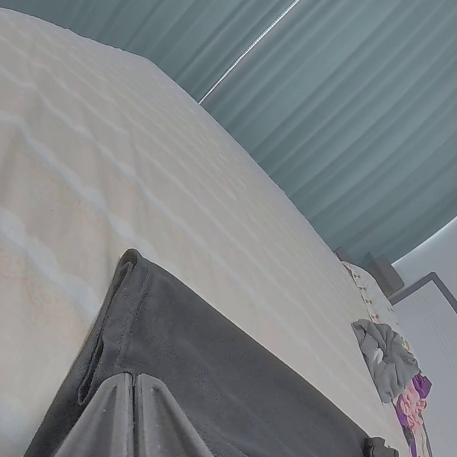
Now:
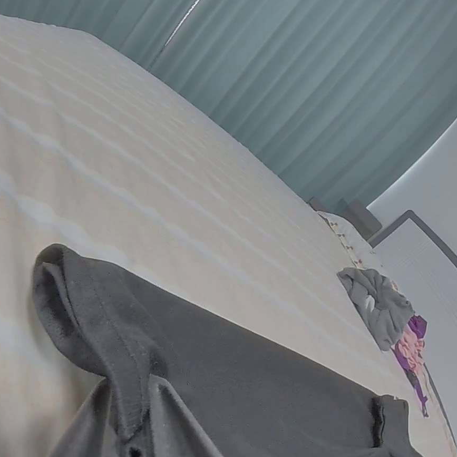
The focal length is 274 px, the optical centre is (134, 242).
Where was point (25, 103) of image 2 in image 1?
[106, 131]
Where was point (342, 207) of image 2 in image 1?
[368, 261]
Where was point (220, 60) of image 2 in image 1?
[268, 102]
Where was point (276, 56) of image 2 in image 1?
[322, 105]
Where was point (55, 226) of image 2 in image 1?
[133, 241]
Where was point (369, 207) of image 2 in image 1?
[394, 265]
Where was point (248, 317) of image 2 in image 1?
[266, 340]
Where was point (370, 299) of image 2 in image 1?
[379, 352]
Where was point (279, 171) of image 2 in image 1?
[310, 217]
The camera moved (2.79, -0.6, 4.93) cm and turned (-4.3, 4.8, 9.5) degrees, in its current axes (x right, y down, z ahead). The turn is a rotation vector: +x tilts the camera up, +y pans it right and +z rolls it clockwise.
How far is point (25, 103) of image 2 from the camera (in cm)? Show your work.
Same point in image 1: (106, 131)
Lens distortion: too large to triangulate
Estimated depth ≈ 24.1 cm
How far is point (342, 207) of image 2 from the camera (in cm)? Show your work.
Same point in image 1: (368, 261)
Lens distortion: too large to triangulate
Estimated depth ≈ 165.3 cm
